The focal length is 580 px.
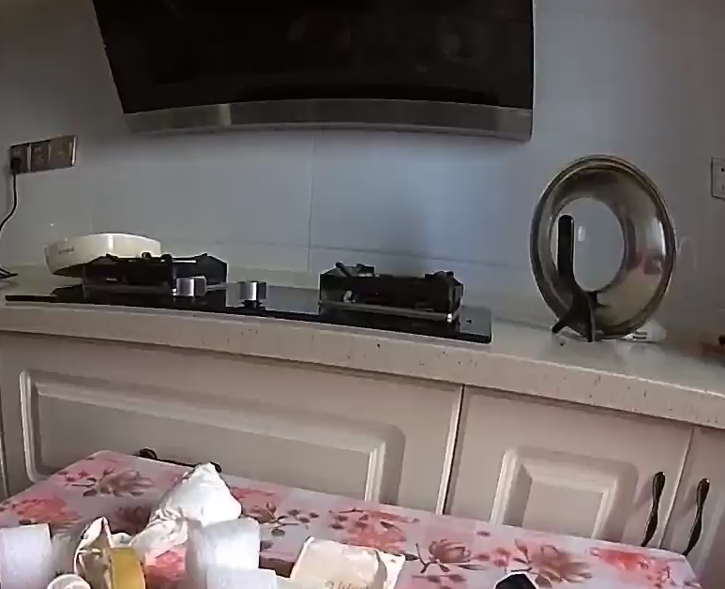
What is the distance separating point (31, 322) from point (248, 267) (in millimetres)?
613

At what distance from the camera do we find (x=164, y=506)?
1.660 ft

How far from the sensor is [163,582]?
0.45m

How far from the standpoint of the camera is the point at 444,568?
1.742 feet

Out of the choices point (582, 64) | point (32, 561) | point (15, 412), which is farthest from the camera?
point (582, 64)

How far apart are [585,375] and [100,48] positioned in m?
1.44

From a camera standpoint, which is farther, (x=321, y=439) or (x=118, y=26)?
(x=118, y=26)

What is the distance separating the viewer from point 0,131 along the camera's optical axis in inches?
58.57

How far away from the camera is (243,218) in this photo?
1.33 meters

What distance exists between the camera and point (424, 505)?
2.258 feet

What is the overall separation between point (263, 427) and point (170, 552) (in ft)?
0.82

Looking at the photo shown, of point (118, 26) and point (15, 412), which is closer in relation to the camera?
point (15, 412)

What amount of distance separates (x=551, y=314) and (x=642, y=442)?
1.892ft

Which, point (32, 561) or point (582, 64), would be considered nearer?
point (32, 561)

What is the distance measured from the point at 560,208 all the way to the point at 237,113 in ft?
2.28

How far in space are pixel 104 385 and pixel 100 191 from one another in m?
0.81

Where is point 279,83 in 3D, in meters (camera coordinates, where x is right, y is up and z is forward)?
(-0.155, 0.447, 1.158)

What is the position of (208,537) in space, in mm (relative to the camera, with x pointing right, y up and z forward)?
(-113, -181, 395)

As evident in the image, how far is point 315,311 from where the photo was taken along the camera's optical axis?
82.2cm

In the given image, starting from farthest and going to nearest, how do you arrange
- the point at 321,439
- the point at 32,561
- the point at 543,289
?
the point at 543,289, the point at 321,439, the point at 32,561

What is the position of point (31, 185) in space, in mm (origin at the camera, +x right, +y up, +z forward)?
(-924, 360, 1466)

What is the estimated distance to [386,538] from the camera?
587mm

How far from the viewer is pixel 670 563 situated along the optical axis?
1.873ft
